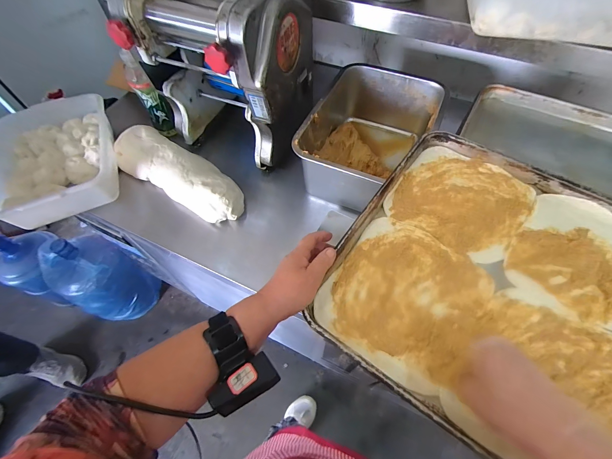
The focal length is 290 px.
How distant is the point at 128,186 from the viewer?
73.6 centimetres

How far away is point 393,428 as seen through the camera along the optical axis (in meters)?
1.141

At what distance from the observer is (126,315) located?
126.3cm

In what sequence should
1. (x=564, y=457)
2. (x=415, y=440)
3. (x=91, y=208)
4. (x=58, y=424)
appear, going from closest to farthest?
(x=564, y=457) < (x=58, y=424) < (x=91, y=208) < (x=415, y=440)

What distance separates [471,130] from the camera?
58.5cm

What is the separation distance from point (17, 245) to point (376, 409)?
147.0 cm

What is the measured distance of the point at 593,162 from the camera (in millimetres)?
534

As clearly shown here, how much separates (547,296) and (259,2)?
1.954 feet

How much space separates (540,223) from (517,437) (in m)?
0.313

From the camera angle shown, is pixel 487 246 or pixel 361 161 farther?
pixel 361 161

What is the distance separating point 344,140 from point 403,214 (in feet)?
1.247

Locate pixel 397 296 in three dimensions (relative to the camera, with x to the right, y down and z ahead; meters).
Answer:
(0.119, 0.088, 0.381)

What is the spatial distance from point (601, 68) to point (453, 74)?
13.14 inches

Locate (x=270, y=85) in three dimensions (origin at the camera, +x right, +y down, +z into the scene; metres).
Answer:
(-0.066, -0.267, 0.540)

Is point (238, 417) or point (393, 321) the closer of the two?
point (393, 321)

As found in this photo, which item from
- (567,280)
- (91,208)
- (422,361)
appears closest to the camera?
(422,361)

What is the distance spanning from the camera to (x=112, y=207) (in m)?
0.716

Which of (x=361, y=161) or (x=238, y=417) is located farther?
(x=238, y=417)

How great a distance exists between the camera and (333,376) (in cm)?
121.6

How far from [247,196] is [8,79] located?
122.4 centimetres

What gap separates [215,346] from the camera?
0.309 metres

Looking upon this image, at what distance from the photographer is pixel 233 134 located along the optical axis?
32.01 inches

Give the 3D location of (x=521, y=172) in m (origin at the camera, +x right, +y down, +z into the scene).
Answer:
(0.346, -0.092, 0.469)
